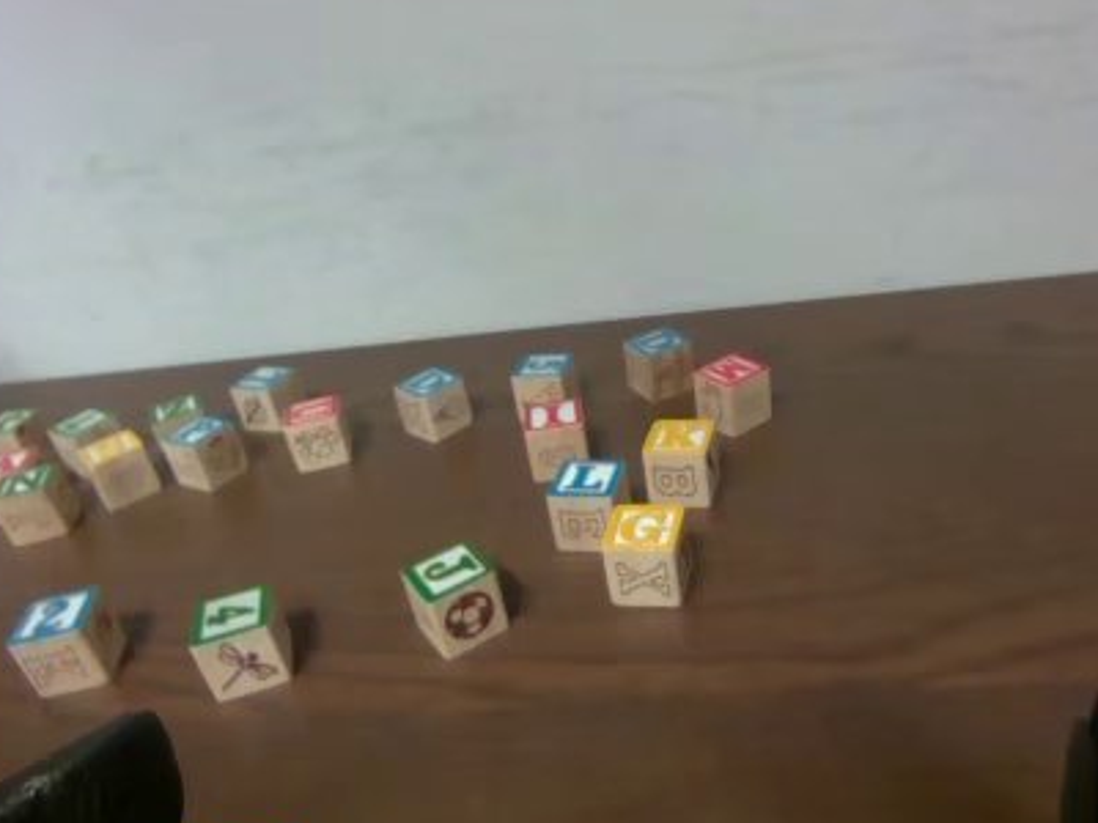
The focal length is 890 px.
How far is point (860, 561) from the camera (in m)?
0.37
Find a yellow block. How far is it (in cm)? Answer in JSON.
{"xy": [646, 528], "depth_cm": 35.8}
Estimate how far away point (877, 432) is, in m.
0.45
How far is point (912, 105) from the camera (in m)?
0.53
